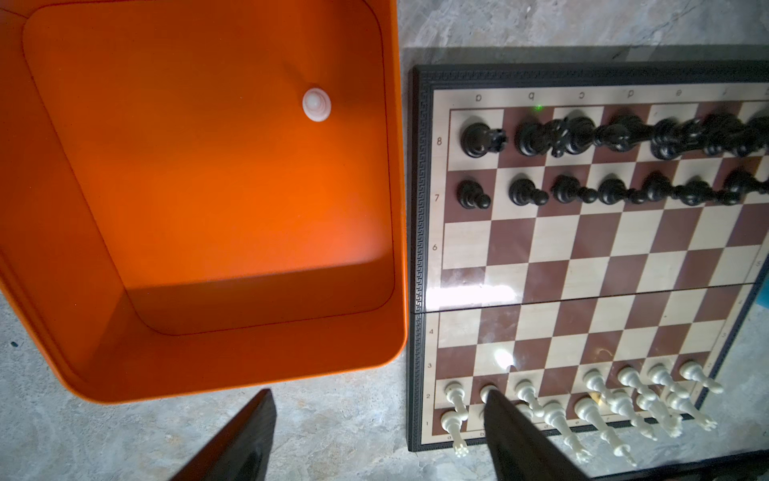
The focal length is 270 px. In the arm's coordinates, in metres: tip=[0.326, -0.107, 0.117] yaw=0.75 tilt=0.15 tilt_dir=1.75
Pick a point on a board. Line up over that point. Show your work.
Board: pixel (575, 286)
Where the gripper would land: (364, 270)
Gap right in the picture ≈ 0.156 m
Gap up in the picture ≈ -0.013 m
Picture right, in the arm's axes = (cos(yaw), sin(yaw)) = (cos(0.75), sin(0.75)) = (0.732, 0.682)
Picture up, in the arm's axes = (-sin(yaw), cos(yaw)) = (-0.682, 0.732)
Move = gap right * picture right + gap up * picture up = 0.156 * (0.732, 0.682) + (-0.013) * (-0.682, 0.732) = (0.123, 0.097) m
Goal = tip + move = (0.326, -0.107) + (0.123, 0.097) = (0.449, -0.010) m
Length of the move = sqrt(0.123^2 + 0.097^2) = 0.157 m
Lined up before moving (within 0.02 m)? 0.157 >= 0.02, so no
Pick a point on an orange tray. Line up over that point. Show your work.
Orange tray: pixel (204, 219)
Where the gripper would land: (364, 270)
Gap right in the picture ≈ -0.100 m
Gap up in the picture ≈ 0.037 m
Picture right, in the arm's axes = (cos(yaw), sin(yaw)) = (cos(0.75), sin(0.75)) = (0.732, 0.682)
Picture up, in the arm's axes = (-sin(yaw), cos(yaw)) = (-0.682, 0.732)
Move = gap right * picture right + gap up * picture up = -0.100 * (0.732, 0.682) + 0.037 * (-0.682, 0.732) = (-0.098, -0.041) m
Goal = tip + move = (0.326, -0.107) + (-0.098, -0.041) = (0.228, -0.148) m
Length of the move = sqrt((-0.098)^2 + (-0.041)^2) = 0.106 m
Lined up before moving (within 0.02 m)? 0.106 >= 0.02, so no
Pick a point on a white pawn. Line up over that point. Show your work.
White pawn: pixel (693, 373)
Where the gripper would land: (364, 270)
Gap right in the picture ≈ 0.284 m
Gap up in the picture ≈ -0.094 m
Picture right, in the arm's axes = (cos(yaw), sin(yaw)) = (cos(0.75), sin(0.75)) = (0.732, 0.682)
Picture up, in the arm's axes = (-sin(yaw), cos(yaw)) = (-0.682, 0.732)
Move = gap right * picture right + gap up * picture up = 0.284 * (0.732, 0.682) + (-0.094) * (-0.682, 0.732) = (0.272, 0.125) m
Goal = tip + move = (0.326, -0.107) + (0.272, 0.125) = (0.598, 0.018) m
Length of the move = sqrt(0.272^2 + 0.125^2) = 0.299 m
Lined up before moving (within 0.02 m)? 0.299 >= 0.02, so no
